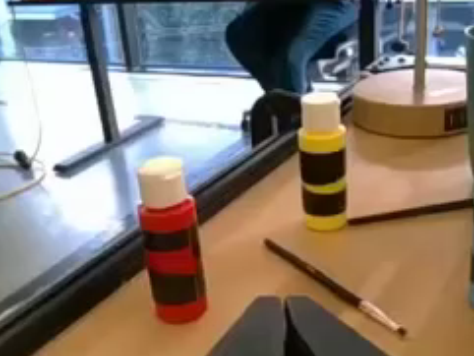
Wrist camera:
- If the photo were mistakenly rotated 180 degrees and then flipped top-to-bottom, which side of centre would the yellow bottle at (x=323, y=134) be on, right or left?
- left
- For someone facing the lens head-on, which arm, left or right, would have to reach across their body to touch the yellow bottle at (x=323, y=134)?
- right
